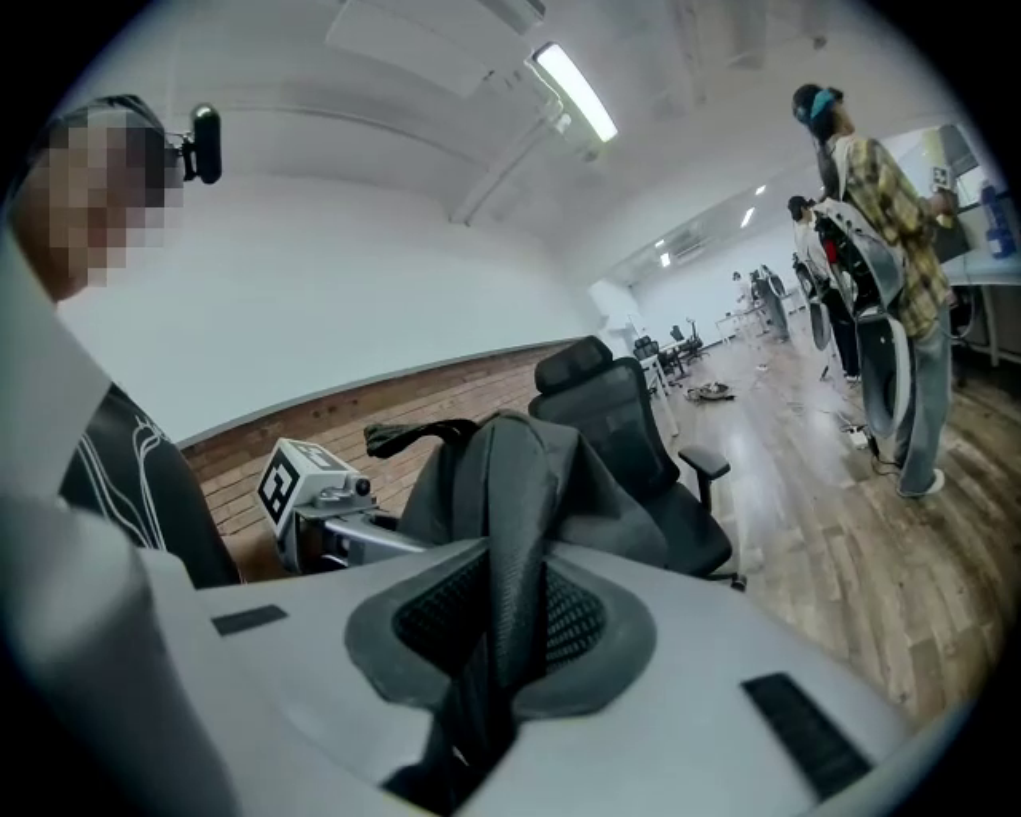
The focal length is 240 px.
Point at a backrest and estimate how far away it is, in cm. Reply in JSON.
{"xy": [591, 393], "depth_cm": 99.7}
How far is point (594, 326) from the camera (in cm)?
299.7
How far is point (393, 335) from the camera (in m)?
1.132
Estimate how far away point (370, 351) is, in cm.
103.4
